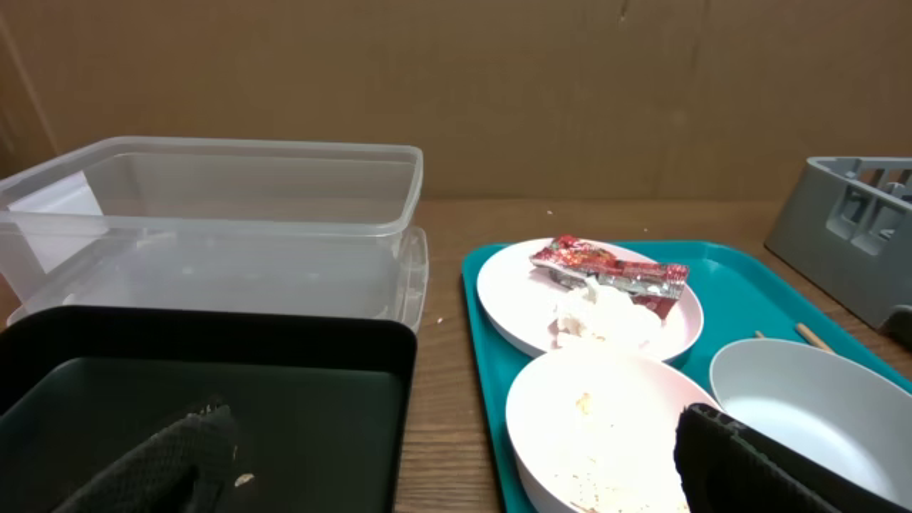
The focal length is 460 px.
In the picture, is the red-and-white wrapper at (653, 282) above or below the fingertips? Above.
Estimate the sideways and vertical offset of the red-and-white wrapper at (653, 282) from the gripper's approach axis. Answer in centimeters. 16.0 right, 11.1 down
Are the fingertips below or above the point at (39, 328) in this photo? Below.
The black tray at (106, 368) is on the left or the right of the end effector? left
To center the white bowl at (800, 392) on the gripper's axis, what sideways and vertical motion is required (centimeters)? 22.8 right, 14.2 down
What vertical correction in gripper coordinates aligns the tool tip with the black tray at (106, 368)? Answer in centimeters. 14.0 down
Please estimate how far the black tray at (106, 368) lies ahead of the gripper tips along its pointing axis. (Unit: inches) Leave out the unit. 7.3
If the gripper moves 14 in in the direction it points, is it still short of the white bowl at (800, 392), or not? No.
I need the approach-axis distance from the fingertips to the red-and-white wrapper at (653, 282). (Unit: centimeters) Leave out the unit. 25.8
